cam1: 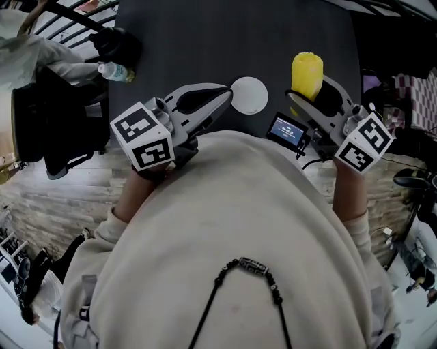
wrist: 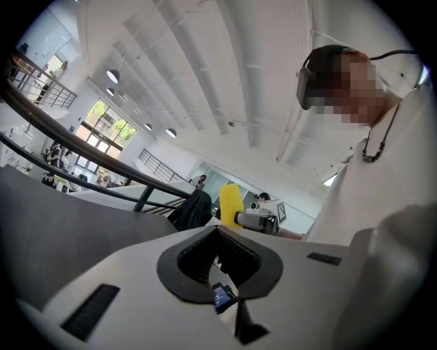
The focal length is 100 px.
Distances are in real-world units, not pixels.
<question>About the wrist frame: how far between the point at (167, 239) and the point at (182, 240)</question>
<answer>0.014 m</answer>
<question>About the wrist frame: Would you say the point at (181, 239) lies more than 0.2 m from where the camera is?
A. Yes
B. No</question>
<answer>B.</answer>
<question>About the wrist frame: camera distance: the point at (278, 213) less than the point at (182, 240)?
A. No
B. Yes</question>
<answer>A.</answer>
